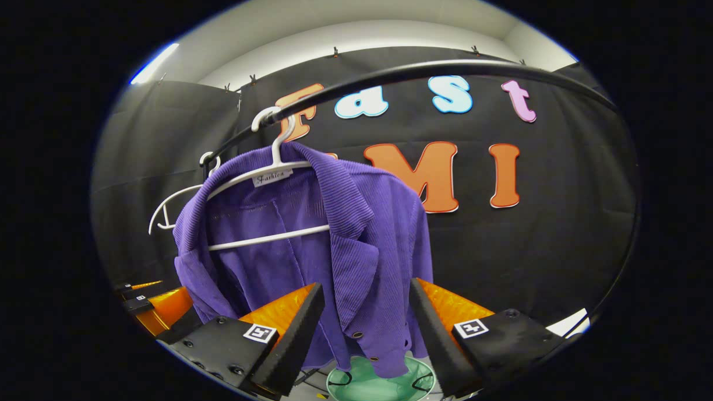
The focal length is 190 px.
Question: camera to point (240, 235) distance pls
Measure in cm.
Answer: 22

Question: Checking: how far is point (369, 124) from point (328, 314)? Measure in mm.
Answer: 770

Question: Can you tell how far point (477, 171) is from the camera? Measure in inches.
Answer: 26

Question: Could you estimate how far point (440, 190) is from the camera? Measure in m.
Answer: 0.70

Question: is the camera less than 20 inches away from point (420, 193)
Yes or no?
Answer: no

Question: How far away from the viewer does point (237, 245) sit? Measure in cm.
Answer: 21

